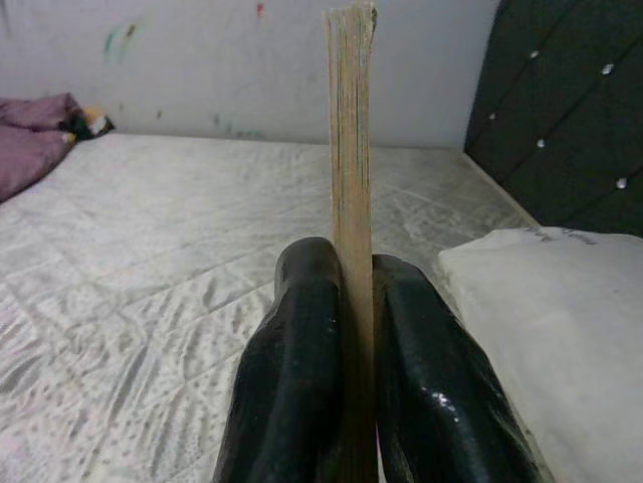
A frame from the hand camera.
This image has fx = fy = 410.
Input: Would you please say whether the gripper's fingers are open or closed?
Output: Closed around an object
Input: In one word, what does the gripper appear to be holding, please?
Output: Book
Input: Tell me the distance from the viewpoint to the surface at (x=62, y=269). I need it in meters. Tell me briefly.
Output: Estimated at 0.719 m.
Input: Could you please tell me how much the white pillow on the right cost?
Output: I'm sorry, but the pillow's price can't be told from the photo.
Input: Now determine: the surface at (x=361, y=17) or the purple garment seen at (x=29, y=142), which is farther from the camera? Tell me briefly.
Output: the purple garment seen at (x=29, y=142)
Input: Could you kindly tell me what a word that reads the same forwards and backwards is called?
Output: A word that reads the same in both directions is called a palindrome.
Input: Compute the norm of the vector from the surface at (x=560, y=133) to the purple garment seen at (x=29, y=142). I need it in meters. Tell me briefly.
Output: My estimate is 1.351 m.
